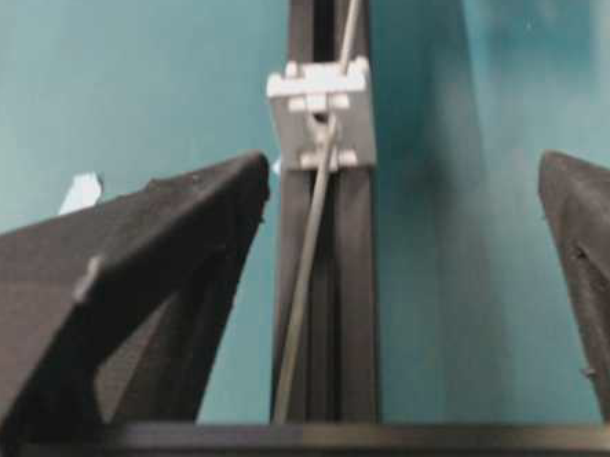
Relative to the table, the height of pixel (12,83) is 0.0 inches.
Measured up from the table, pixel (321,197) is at 1.5 inches.
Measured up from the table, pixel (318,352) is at 1.4 inches.
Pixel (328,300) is 1.3 inches above the table.
